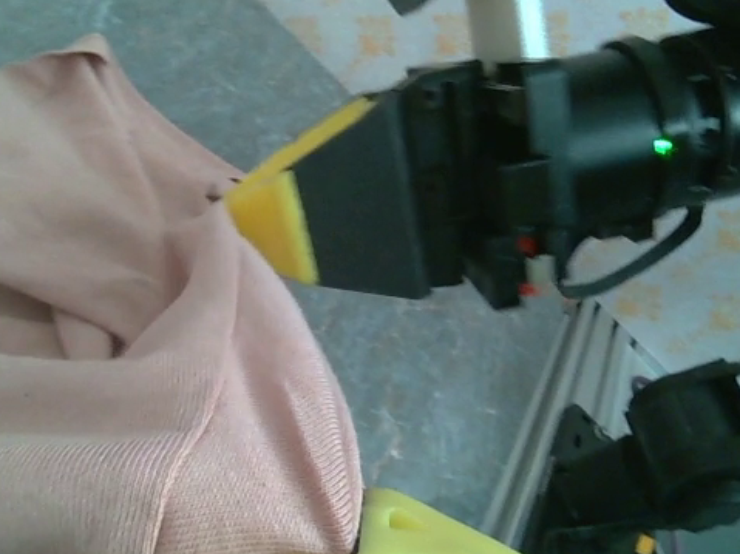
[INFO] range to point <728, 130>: 7.2 inches
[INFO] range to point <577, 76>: 7.3 inches
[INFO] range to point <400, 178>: 6.8 inches
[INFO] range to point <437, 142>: 7.0 inches
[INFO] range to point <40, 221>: 11.5 inches
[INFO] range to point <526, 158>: 6.5 inches
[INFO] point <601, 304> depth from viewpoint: 28.4 inches
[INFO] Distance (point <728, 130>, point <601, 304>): 22.4 inches
